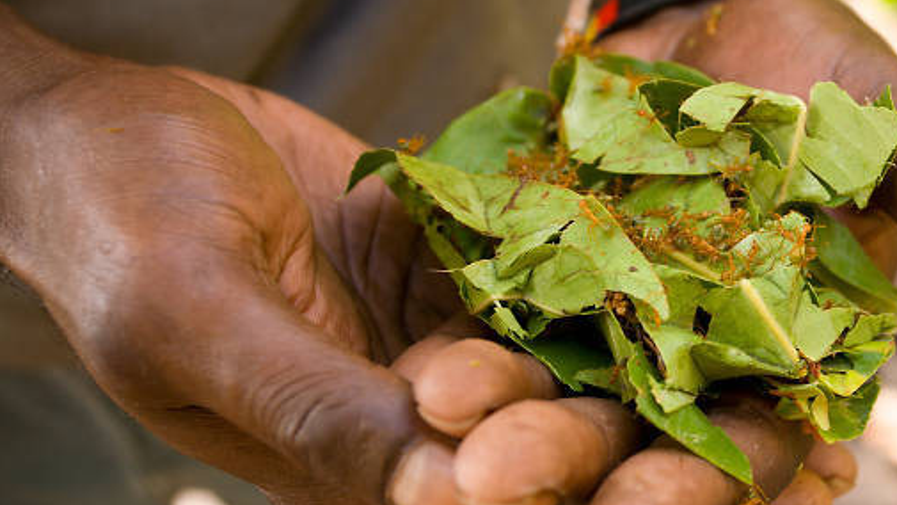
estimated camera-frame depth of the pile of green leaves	37.7cm
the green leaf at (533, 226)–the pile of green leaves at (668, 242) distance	3.5cm
